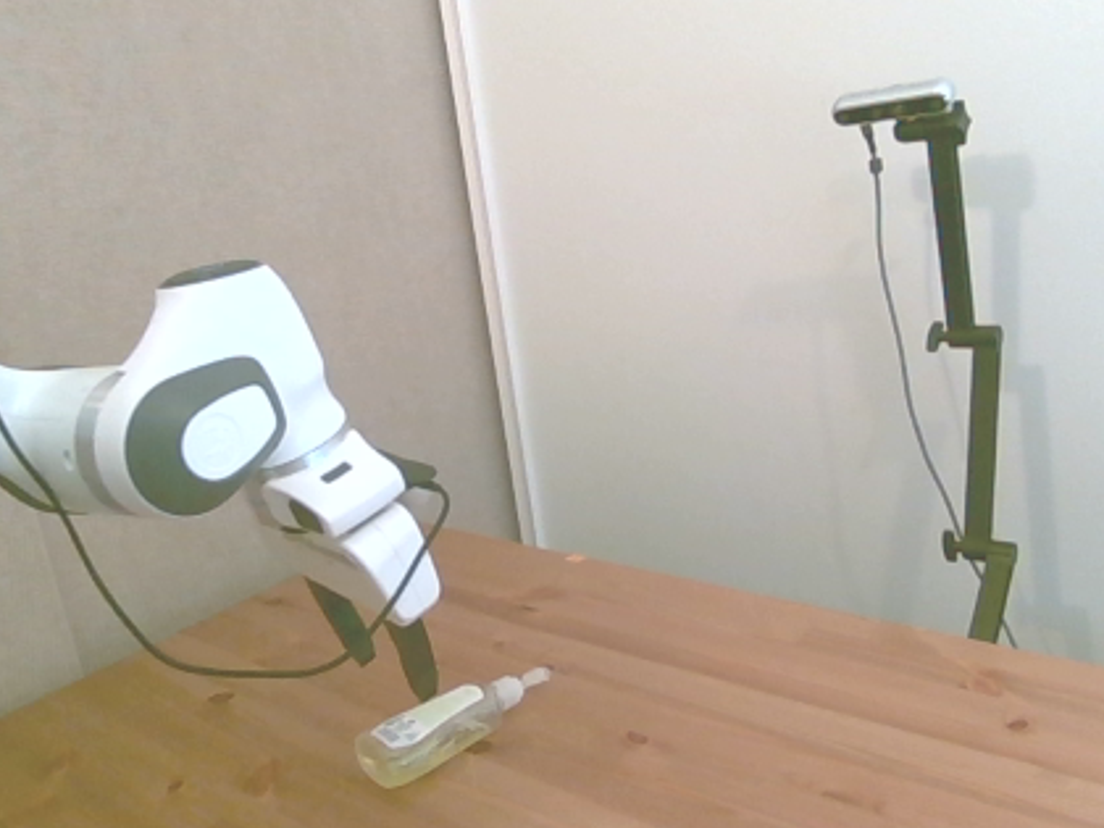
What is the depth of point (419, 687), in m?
0.780
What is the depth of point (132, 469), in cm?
59.7
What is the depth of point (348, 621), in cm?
83.6
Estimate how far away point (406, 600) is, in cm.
69.9
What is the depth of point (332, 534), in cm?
67.6
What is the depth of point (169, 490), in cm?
60.6
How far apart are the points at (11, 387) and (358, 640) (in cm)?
33.2
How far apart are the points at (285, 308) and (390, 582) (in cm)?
19.4
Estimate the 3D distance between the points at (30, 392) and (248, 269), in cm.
15.7
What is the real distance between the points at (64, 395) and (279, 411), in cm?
13.1
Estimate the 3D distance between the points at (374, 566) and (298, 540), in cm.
12.3
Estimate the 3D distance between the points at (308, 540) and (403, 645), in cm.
10.5
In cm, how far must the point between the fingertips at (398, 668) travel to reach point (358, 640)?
4.4
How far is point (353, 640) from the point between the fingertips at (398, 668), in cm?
4.6
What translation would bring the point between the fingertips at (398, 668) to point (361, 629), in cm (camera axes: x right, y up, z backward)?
-3.3, 2.7, -2.0
